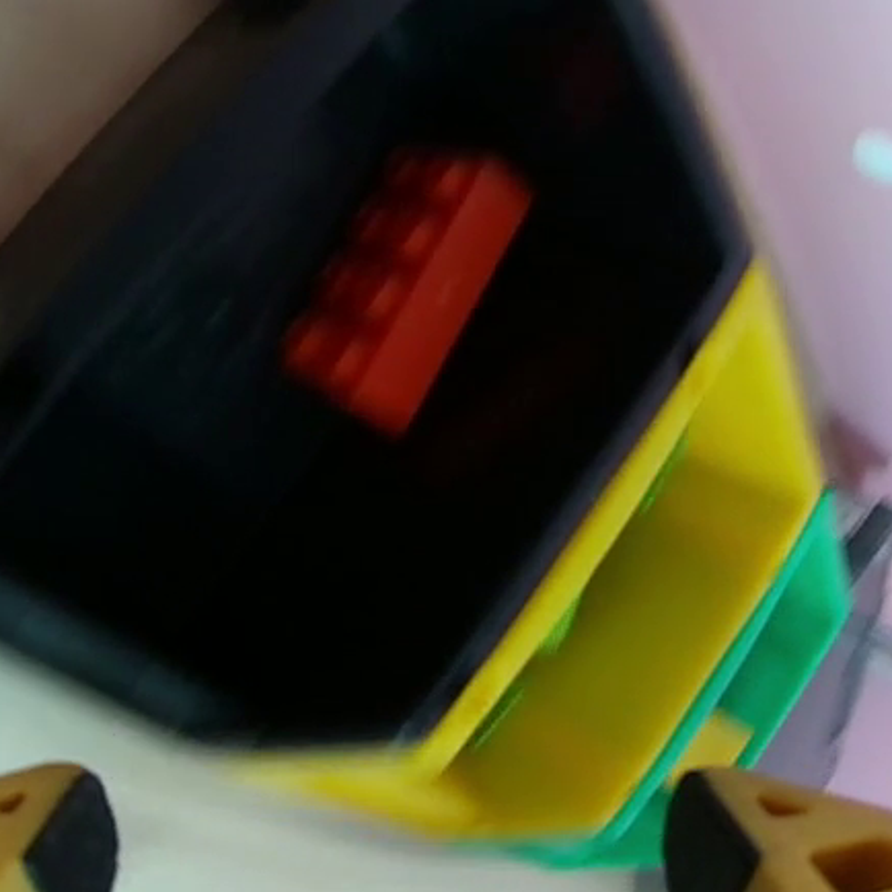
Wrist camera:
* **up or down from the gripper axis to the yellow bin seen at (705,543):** Down.
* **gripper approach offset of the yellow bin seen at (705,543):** 0.167 metres.
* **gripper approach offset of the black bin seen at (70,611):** 0.060 metres.
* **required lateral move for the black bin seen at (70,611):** Left.
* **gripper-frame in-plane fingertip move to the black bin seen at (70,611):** Left 0.062 metres, down 0.023 metres.
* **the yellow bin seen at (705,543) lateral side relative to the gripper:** Right.
